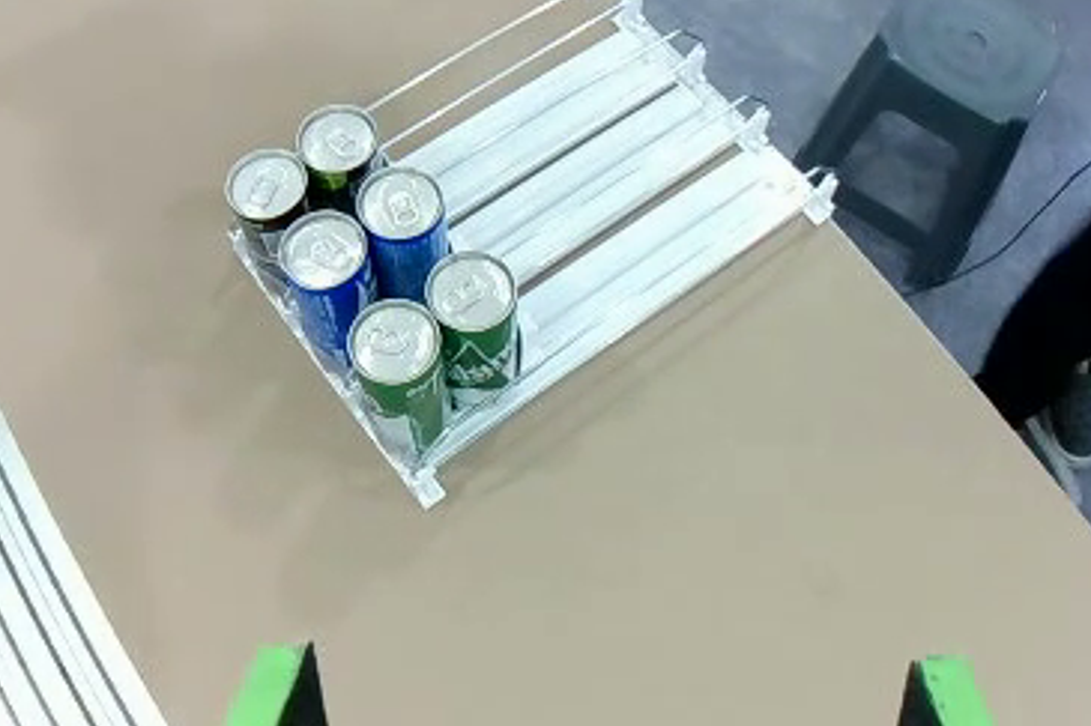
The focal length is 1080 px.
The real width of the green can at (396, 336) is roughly 1.8 inches.
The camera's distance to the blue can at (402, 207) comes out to 24.4 inches.
